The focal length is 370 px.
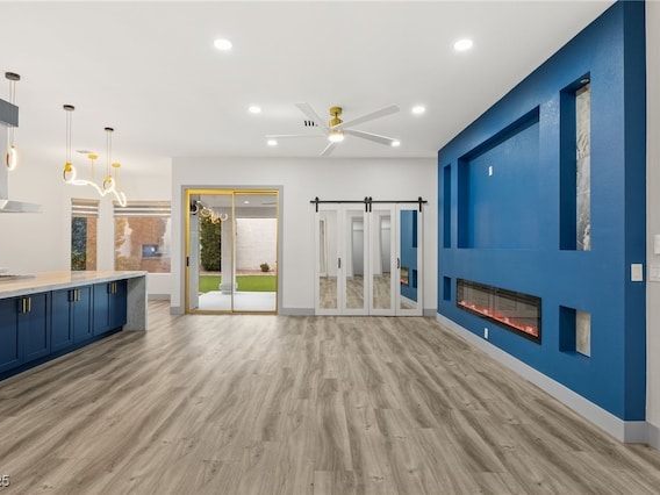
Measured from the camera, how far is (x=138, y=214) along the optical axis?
929cm

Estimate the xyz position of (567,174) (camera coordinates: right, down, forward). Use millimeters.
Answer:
(2185, -670, 3517)

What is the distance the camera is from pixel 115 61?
3575mm

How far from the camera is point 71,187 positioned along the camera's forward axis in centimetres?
860

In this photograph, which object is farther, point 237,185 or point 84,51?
point 237,185

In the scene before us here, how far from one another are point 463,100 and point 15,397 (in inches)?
222

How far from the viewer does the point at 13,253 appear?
7430 mm

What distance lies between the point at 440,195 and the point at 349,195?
173 centimetres

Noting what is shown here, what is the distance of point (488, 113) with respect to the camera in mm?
5039

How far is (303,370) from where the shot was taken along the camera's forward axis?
4066 millimetres

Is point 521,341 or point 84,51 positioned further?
point 521,341

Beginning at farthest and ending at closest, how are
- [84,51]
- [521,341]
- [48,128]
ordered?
1. [48,128]
2. [521,341]
3. [84,51]

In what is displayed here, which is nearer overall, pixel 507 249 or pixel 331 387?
pixel 331 387

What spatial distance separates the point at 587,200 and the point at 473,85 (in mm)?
1775

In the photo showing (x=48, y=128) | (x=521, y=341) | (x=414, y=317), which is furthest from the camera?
(x=414, y=317)

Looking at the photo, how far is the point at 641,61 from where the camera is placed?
2721mm

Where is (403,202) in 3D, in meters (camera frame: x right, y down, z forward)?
(1.45, -0.89, 7.43)

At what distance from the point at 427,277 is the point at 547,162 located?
3975mm

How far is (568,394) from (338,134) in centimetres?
361

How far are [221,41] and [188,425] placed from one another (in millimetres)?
3194

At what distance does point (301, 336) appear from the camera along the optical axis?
18.5 ft

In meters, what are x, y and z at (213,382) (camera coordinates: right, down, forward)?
(-1.16, 1.34, 3.64)

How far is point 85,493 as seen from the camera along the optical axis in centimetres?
194
